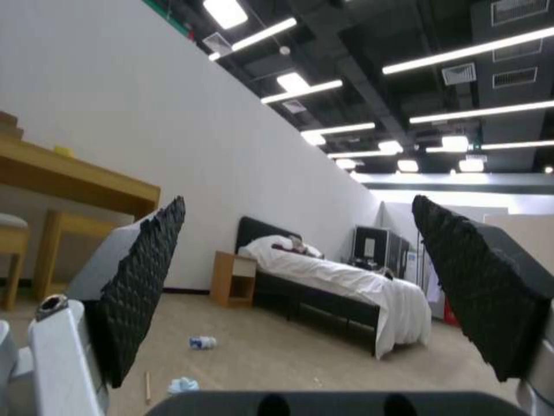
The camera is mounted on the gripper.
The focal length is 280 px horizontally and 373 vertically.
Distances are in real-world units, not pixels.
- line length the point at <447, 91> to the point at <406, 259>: 2.72 m.
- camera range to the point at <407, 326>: 2.78 m.
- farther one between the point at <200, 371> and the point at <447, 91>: The point at <447, 91>.
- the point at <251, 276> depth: 3.22 m.
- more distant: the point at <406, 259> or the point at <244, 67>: The point at <244, 67>.
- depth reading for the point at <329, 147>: 8.67 m.
